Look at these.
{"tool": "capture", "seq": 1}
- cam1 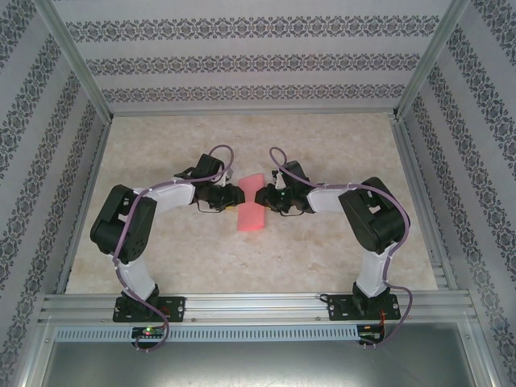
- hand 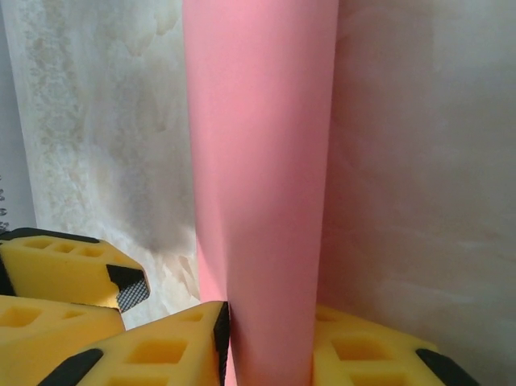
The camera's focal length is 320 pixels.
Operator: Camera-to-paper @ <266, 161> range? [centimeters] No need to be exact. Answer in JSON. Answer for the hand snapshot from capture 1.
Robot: {"result_cm": 6}
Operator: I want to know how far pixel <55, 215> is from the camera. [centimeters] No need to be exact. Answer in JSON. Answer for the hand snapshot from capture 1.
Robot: {"result_cm": 41}
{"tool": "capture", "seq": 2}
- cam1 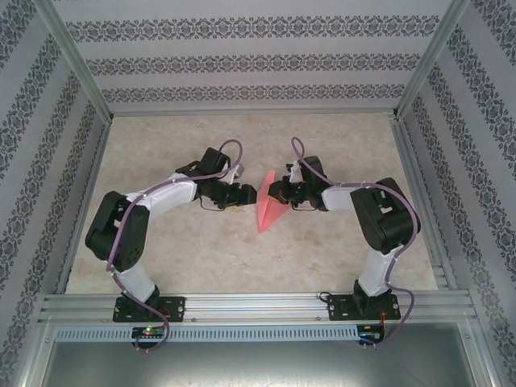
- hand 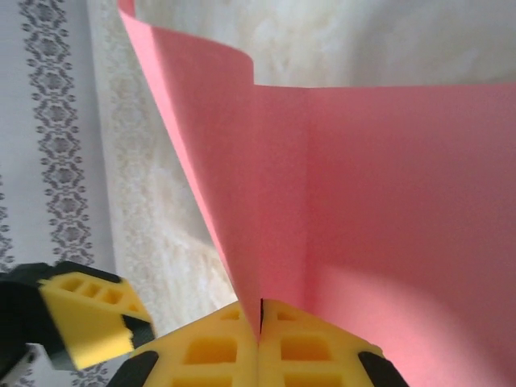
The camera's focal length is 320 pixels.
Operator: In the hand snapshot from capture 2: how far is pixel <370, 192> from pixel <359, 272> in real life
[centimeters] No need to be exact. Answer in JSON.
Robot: {"result_cm": 3}
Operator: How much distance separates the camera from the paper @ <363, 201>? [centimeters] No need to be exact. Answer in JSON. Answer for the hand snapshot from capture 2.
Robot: {"result_cm": 11}
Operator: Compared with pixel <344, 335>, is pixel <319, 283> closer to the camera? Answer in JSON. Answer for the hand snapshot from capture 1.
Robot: {"result": false}
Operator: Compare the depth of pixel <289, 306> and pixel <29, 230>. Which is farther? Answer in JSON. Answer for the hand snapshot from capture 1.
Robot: {"result": "pixel <29, 230>"}
